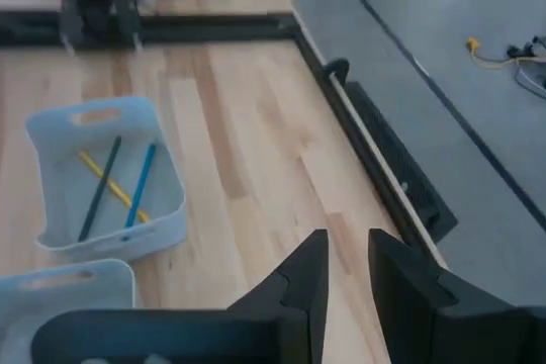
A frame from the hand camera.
Give the along-axis distance from the fingertip plane to the yellow pencil.
a) 24.9 inches b) 51.4 inches c) 106.2 inches d) 12.0 inches
d
How far apart sideways are the gripper tips and the yellow pencil, and in what direction?
a) 11.0 inches right b) 11.0 inches left
b
